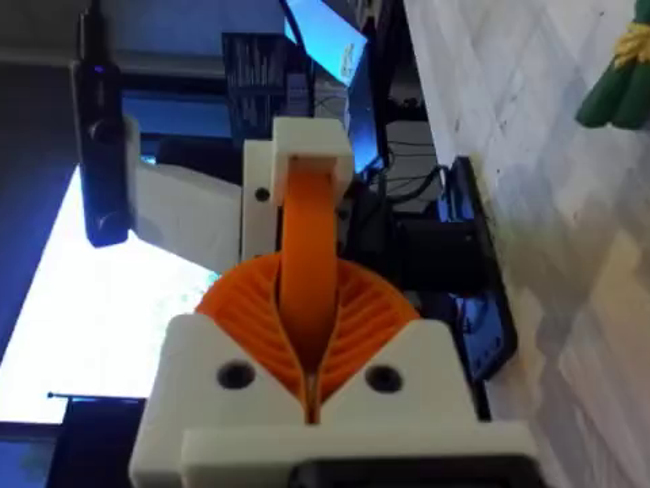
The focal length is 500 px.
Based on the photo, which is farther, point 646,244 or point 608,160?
point 608,160

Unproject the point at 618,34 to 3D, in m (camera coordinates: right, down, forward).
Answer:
(0.154, -0.110, 0.268)

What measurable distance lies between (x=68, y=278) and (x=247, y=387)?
9.249 feet

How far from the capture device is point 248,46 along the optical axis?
5.983 feet

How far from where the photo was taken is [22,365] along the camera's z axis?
228.5 centimetres

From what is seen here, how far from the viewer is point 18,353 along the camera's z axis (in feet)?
7.590

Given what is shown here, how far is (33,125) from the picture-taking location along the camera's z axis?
3.113 metres

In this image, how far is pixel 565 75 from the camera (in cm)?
31.5

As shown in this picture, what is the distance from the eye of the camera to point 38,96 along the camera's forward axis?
325.4cm

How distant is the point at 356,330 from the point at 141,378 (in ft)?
8.154

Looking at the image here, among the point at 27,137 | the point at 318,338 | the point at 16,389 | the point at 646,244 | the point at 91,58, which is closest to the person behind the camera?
the point at 318,338

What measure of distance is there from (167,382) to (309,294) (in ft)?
0.160

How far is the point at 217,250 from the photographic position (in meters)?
0.302

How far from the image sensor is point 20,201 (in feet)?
9.124

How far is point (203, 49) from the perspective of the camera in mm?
3362

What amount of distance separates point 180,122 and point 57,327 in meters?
1.618

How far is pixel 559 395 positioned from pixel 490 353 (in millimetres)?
77

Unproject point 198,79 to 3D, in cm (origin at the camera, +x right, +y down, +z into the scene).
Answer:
(-89.8, -116.7, 344.4)

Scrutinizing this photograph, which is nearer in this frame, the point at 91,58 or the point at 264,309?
the point at 264,309

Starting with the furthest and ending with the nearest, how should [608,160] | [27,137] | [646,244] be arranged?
[27,137]
[608,160]
[646,244]

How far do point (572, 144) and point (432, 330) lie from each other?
226 millimetres

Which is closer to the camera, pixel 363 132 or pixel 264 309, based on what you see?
pixel 264 309

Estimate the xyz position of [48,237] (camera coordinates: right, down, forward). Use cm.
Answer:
(-154.9, -3.4, 268.2)
